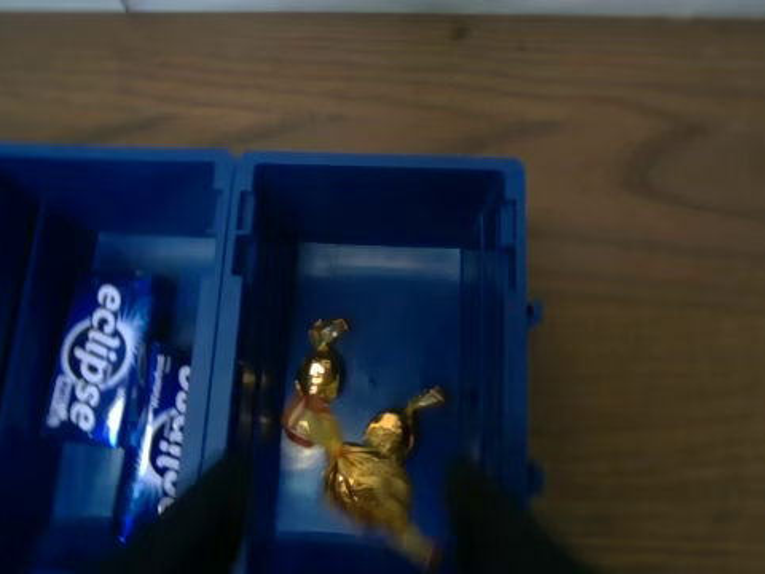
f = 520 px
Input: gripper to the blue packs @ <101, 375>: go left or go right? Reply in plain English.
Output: To reach the blue packs @ <101, 375>, the hand has to go left.
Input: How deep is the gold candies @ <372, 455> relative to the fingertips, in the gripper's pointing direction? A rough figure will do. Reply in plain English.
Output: Moving straight along its axis, the tool tip reaches the level of the gold candies @ <372, 455> after 9 cm.
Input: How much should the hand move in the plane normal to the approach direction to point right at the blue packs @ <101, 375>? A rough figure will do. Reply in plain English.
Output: The sideways and vertical offset from the gripper's axis to the blue packs @ <101, 375> is 11 cm to the left and 6 cm down.
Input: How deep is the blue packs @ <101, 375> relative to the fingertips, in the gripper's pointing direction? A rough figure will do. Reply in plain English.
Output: Depth-wise, along the approach, the blue packs @ <101, 375> lies in front of the fingers by 10 cm.
